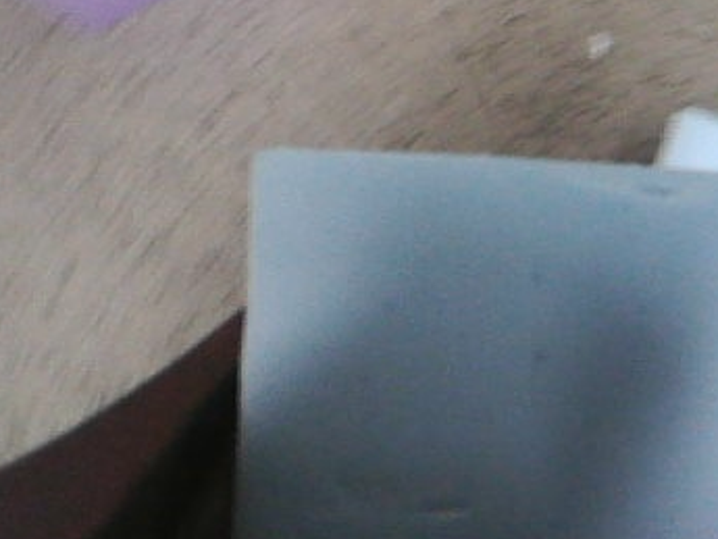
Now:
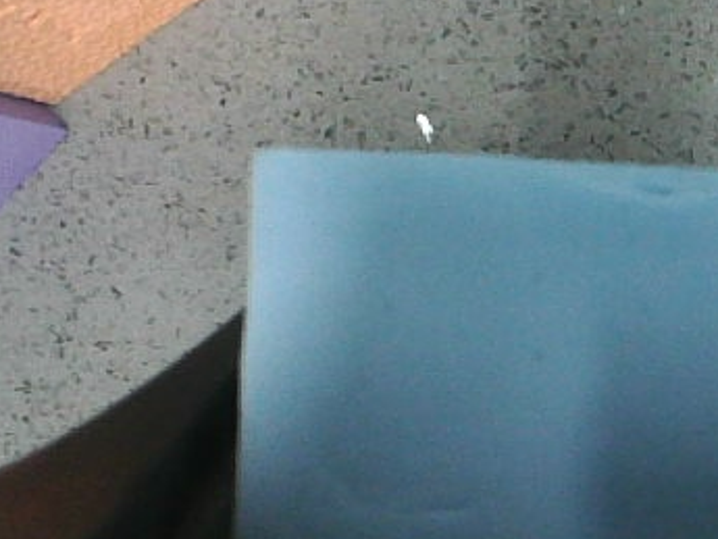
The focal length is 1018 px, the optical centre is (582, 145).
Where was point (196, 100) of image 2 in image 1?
out of view
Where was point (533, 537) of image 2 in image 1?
moved
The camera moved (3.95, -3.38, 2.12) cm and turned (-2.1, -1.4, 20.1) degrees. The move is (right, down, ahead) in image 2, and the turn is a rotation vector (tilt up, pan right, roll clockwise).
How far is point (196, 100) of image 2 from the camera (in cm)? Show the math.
Same point in image 1: out of view, so can't triangulate
Depth ≈ 26.4 cm
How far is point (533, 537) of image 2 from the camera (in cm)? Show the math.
Same point in image 1: it moved, so can't triangulate
Depth ≈ 8.6 cm
